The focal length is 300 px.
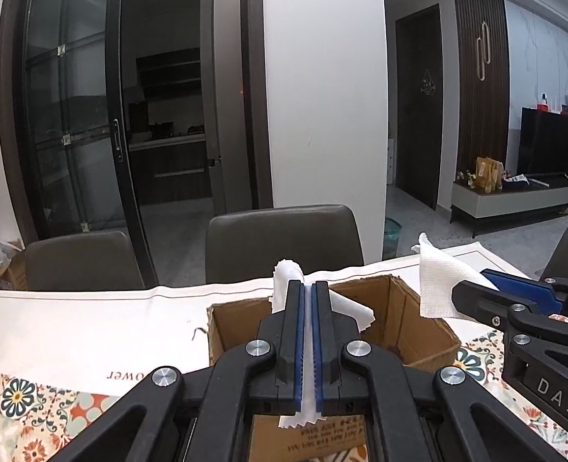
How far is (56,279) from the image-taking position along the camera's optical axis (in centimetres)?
61.7

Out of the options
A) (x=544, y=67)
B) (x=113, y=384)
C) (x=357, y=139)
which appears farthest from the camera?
(x=544, y=67)

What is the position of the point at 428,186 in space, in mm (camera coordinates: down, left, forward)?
(-458, -1498, 2869)

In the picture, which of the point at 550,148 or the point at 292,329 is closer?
the point at 292,329

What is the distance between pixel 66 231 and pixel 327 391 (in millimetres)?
1922

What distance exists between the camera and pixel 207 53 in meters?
1.336

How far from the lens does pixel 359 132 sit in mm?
1354

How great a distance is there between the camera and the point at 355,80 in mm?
1247

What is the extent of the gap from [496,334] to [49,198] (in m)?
2.034

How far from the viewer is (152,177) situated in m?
3.169

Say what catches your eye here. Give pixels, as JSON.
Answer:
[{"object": "tablecloth", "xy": [16, 400]}, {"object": "TV cabinet", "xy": [565, 144]}]

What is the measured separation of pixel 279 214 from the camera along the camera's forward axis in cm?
71.3

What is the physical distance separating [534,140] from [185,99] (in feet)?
12.592

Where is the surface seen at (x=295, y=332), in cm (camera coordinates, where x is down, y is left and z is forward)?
(3.2, -0.3, 9.1)

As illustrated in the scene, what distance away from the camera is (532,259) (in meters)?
1.741

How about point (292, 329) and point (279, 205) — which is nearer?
point (292, 329)

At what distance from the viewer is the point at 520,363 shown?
72mm

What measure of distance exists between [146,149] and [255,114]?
7.575ft
